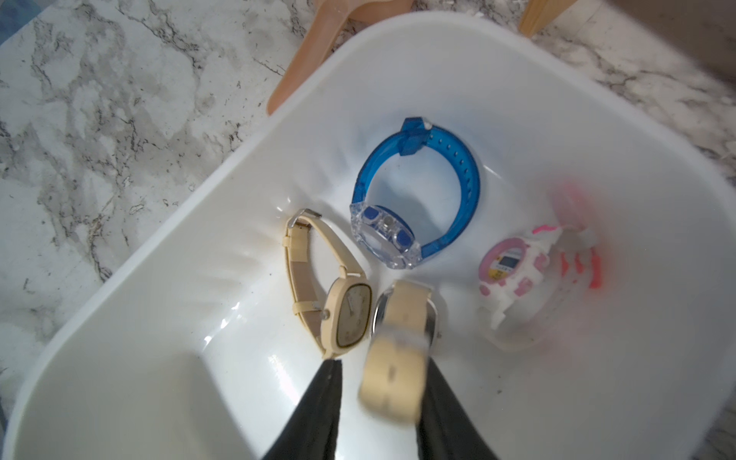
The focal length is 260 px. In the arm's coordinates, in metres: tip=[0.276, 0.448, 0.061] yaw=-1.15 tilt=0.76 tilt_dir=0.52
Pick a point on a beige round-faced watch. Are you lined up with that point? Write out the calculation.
Beige round-faced watch: at (335, 321)
Where the gripper would land if it went straight down: (378, 356)
Offset right in the image ≈ -0.017 m
Offset up in the image ≈ 0.016 m
Image right, in the arm's axes = (cos(yaw), sin(yaw)) = (cos(-1.15), sin(-1.15)) = (0.408, -0.913)
Image up, in the arm's axes = (-sin(yaw), cos(yaw)) = (0.913, 0.408)
Move = offset right * image right + offset up * image up = -0.017 * (0.408, -0.913) + 0.016 * (0.913, 0.408) = (0.008, 0.022) m
New position = tip + move = (0.276, 0.448) + (0.008, 0.022) = (0.284, 0.470) m
Length of the move = sqrt(0.008^2 + 0.022^2) = 0.023 m
Lined up (within 0.02 m)? 0.023 >= 0.02, so no
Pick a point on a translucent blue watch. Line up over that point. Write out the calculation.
Translucent blue watch: at (381, 230)
Where the gripper would land if it went straight down: (378, 356)
Offset right in the image ≈ 0.004 m
Offset up in the image ≈ 0.054 m
Image right, in the arm's axes = (cos(yaw), sin(yaw)) = (cos(-1.15), sin(-1.15)) = (0.408, -0.913)
Image up, in the arm's axes = (-sin(yaw), cos(yaw)) = (0.913, 0.408)
Move = offset right * image right + offset up * image up = 0.004 * (0.408, -0.913) + 0.054 * (0.913, 0.408) = (0.051, 0.018) m
New position = tip + move = (0.276, 0.448) + (0.051, 0.018) = (0.327, 0.466) m
Length of the move = sqrt(0.051^2 + 0.018^2) = 0.054 m
Lined up before the move (within 0.02 m)? 0.054 >= 0.02, so no
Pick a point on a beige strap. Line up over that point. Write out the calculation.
Beige strap: at (305, 307)
Where the gripper would land if it went straight down: (378, 356)
Offset right in the image ≈ -0.037 m
Offset up in the image ≈ 0.022 m
Image right, in the arm's axes = (cos(yaw), sin(yaw)) = (cos(-1.15), sin(-1.15)) = (0.408, -0.913)
Image up, in the arm's axes = (-sin(yaw), cos(yaw)) = (0.913, 0.408)
Move = offset right * image right + offset up * image up = -0.037 * (0.408, -0.913) + 0.022 * (0.913, 0.408) = (0.005, 0.043) m
New position = tip + move = (0.276, 0.448) + (0.005, 0.043) = (0.281, 0.491) m
Length of the move = sqrt(0.005^2 + 0.043^2) = 0.043 m
Lined up before the move (within 0.02 m)? 0.043 >= 0.02, so no
